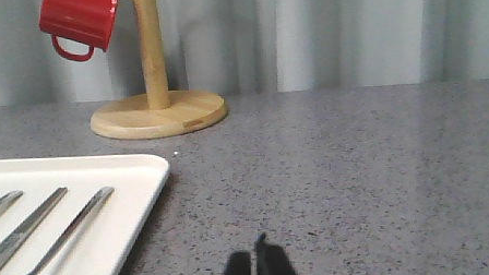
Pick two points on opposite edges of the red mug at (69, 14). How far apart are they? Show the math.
Real size ≈ 6.7 cm
Edge pixels: (41, 8), (113, 25)
Size in the image = √((113 - 41)² + (25 - 8)²) = 74 px
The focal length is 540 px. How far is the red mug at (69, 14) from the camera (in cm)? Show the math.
Depth = focal length · real size / size in the image = 540 · 6.7 / 74 = 48.9 cm
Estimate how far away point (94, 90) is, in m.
0.70
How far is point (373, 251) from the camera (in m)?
0.32
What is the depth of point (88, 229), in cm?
36.8
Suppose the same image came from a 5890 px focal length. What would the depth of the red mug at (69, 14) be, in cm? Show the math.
Depth = focal length · real size / size in the image = 5890 · 6.7 / 74 = 533.3 cm
